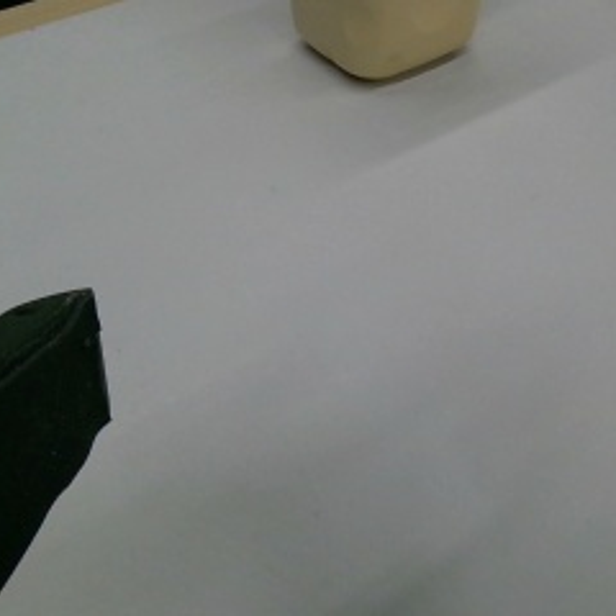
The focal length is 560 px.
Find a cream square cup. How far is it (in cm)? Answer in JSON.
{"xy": [381, 37], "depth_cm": 26.4}
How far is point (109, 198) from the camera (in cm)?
24.0
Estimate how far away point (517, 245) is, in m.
0.215
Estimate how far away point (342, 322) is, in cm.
19.5
